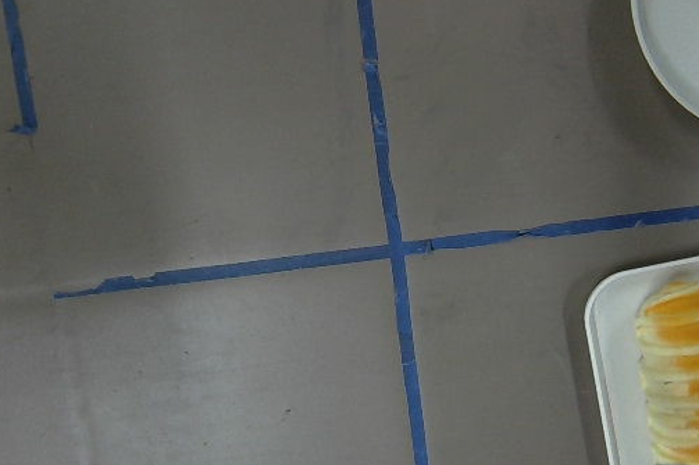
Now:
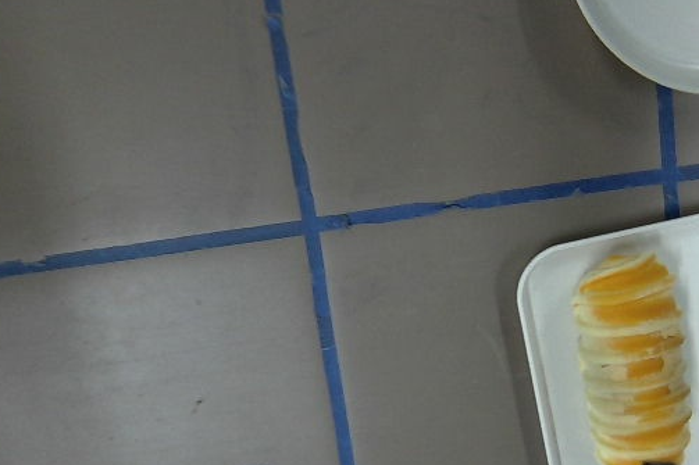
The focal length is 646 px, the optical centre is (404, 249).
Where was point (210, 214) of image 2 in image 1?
[306, 238]
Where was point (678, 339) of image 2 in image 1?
out of view
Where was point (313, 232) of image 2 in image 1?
[398, 255]
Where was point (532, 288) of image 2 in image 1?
[598, 311]
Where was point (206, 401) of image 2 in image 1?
[294, 410]
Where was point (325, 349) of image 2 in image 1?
[406, 363]
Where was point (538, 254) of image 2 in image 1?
[603, 280]
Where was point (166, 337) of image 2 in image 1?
[260, 350]
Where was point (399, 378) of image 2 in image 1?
[472, 392]
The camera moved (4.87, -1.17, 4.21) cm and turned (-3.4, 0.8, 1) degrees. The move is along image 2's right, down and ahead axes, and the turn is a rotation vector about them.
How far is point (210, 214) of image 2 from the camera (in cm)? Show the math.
Same point in image 1: (306, 238)
Lens distortion: small
With the camera's turn undone = (306, 238) rotated by (3.4, -0.8, -1) degrees = (296, 201)
Shift in x = 296 - 210 = 86 px
Pixels from centre = 296 - 404 = -108 px
Depth = (focal length * move right - pixels from centre * move ahead) / shift = (646 * 4.87 - (-108) * 4.21) / 86 = (3146.02 - (-454.68)) / 86 = 3600.7 / 86 = 41.9 cm
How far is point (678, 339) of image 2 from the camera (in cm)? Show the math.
Same point in image 1: out of view, so can't triangulate
Depth by eye ~ 40.7 cm
